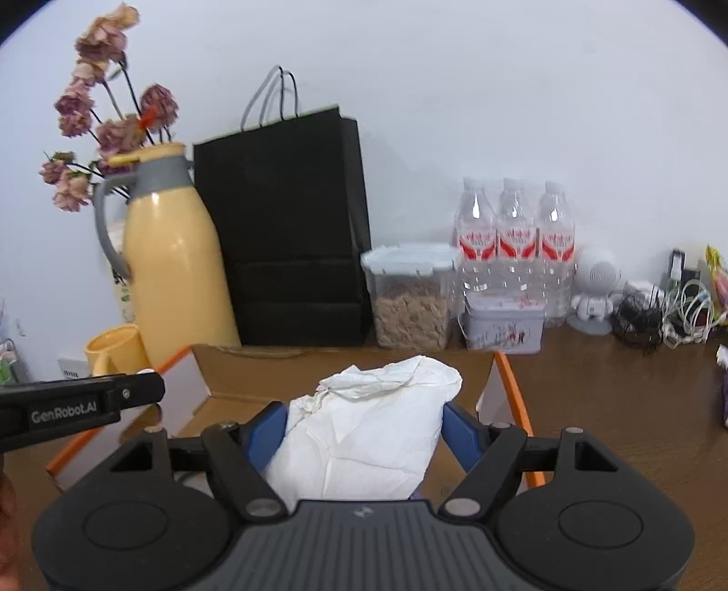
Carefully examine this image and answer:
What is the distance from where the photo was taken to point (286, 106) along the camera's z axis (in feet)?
1.537

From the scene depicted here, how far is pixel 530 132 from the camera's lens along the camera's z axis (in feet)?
1.365

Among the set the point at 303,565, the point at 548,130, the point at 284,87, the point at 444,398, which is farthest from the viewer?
the point at 284,87

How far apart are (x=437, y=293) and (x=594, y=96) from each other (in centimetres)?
44.5

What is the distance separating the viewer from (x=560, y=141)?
1.342 feet

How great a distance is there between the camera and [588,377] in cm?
34.7

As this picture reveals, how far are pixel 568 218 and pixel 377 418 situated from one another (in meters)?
0.459

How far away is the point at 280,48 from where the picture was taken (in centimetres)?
42.3

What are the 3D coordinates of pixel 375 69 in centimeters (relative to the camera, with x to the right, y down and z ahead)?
(1.6, -40.9, 42.2)

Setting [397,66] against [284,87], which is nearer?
[397,66]

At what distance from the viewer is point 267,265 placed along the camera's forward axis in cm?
47.0

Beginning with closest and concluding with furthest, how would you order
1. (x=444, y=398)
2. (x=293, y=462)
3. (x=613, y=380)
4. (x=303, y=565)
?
(x=303, y=565) < (x=293, y=462) < (x=444, y=398) < (x=613, y=380)

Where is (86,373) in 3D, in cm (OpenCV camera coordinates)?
(-95.1, 15.9, 85.8)

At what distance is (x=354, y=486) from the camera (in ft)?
0.387

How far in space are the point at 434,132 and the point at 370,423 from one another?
475 millimetres

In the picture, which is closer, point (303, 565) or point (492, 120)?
point (303, 565)

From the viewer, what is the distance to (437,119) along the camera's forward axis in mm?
440

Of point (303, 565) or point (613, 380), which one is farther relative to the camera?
point (613, 380)

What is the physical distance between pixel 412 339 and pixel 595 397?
245mm

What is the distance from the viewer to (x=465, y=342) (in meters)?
0.452

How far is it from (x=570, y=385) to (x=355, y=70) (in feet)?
1.803

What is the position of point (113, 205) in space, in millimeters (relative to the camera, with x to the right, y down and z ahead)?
(-599, -290, 603)

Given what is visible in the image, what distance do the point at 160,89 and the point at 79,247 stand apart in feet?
2.062
